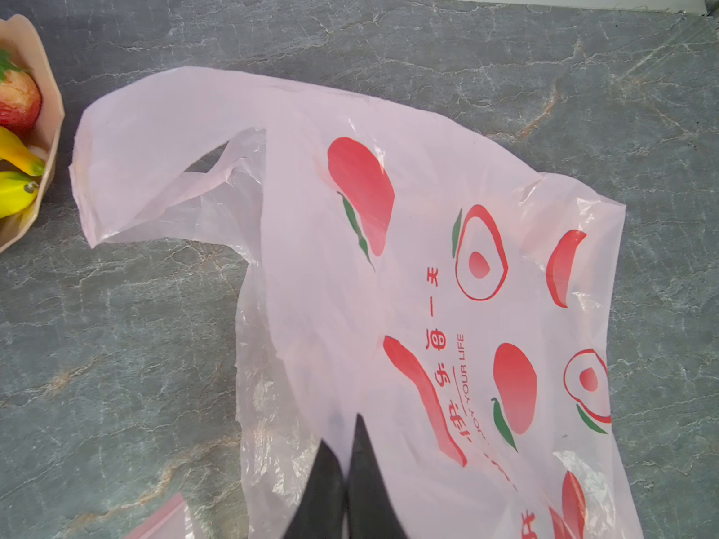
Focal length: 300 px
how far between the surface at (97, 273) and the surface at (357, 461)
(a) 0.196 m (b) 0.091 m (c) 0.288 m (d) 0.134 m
(c) 0.288 m

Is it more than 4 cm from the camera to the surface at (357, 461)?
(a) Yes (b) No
(a) Yes

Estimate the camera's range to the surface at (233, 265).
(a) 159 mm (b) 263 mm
(b) 263 mm

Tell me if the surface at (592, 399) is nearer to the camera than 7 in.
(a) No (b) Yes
(a) No

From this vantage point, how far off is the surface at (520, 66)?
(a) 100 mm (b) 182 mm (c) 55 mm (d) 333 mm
(d) 333 mm

